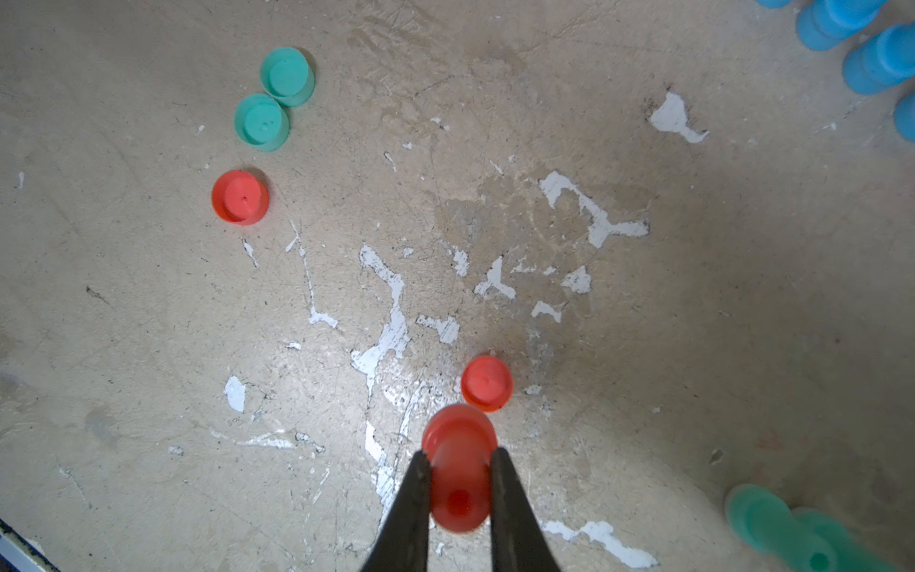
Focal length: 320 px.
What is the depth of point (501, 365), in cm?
16.8
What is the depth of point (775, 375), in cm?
16.9
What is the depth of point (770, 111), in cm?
17.4
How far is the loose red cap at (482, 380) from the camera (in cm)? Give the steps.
Real size ≈ 2.7 cm
Opposite edges: (464, 370), (510, 397)
Size in pixels = √((510 − 464)² + (397 − 370)²) = 53 px
Distance from the camera = focal length × real size / size in pixels = 320 × 2.7 / 53 = 16.3 cm
